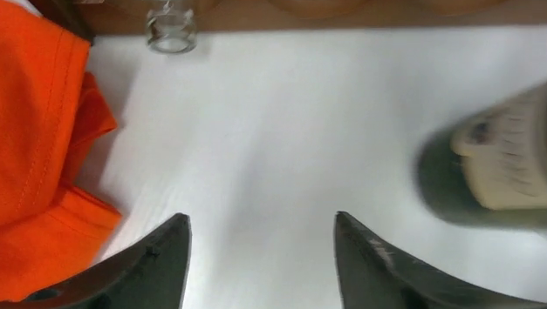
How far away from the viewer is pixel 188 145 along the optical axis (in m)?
0.26

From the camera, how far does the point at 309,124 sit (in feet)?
0.89

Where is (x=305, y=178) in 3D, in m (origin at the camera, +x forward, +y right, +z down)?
(0.264, 0.022, 0.017)

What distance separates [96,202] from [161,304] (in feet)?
0.46

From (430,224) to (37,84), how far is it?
26.2cm

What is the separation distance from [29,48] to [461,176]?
24.2 centimetres

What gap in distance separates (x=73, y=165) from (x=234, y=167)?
0.334 feet

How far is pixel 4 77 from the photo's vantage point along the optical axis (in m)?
0.19

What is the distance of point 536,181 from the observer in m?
0.16

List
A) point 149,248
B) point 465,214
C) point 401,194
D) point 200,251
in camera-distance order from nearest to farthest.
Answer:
point 149,248, point 465,214, point 200,251, point 401,194

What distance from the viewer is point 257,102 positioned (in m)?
0.27

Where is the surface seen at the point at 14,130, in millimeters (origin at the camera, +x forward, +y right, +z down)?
(189, -132, -12)

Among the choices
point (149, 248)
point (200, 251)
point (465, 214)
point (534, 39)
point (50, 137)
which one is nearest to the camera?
point (149, 248)

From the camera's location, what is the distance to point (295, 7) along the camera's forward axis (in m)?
0.25

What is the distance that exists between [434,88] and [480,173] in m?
0.11

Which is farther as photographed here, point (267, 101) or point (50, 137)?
point (267, 101)

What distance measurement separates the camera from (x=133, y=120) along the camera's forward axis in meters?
0.26

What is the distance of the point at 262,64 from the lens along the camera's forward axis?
276 mm

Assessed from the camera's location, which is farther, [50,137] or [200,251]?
[200,251]

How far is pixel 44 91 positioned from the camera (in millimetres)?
200

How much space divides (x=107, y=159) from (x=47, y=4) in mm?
98

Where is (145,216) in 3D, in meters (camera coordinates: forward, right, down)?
(0.249, -0.086, 0.042)

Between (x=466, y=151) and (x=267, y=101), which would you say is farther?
(x=267, y=101)
